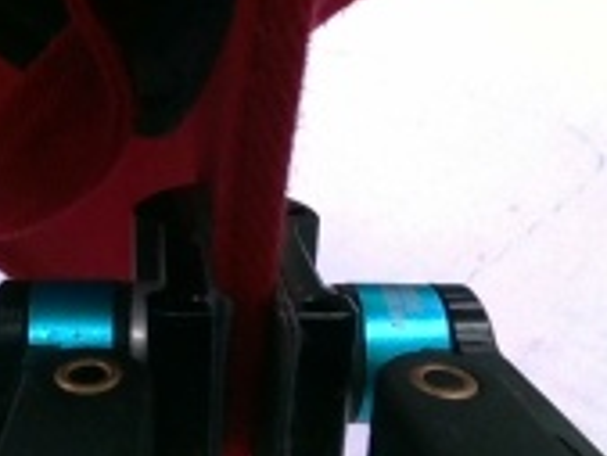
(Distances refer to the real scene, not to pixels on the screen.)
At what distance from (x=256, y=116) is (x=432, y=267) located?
0.849ft

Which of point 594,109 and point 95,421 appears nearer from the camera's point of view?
point 95,421

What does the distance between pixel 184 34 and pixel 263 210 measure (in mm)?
21

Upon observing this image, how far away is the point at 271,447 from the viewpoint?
0.087 meters

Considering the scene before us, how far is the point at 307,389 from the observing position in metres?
0.083

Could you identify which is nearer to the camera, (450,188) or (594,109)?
(450,188)

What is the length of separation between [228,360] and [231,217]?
0.016 metres

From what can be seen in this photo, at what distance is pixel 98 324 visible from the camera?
0.080 m

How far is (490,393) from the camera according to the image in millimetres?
75

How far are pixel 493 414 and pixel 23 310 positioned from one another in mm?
47

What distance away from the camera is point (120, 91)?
85 mm

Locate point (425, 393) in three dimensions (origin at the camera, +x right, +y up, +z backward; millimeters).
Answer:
(11, -15, -75)

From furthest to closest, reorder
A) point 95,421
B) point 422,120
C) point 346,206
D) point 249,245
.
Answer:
point 422,120
point 346,206
point 249,245
point 95,421

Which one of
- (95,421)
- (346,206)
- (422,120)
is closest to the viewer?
(95,421)

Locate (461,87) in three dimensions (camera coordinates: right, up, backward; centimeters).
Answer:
(8.2, 7.6, -44.6)

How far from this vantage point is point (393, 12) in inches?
20.42

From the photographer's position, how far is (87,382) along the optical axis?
70 millimetres

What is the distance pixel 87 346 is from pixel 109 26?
0.113 feet

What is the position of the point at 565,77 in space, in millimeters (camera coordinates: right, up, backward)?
(138, 82, -456)

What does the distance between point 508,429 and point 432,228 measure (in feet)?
0.929

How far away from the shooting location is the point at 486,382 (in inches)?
3.04

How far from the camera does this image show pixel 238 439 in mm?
91

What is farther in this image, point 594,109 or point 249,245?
point 594,109
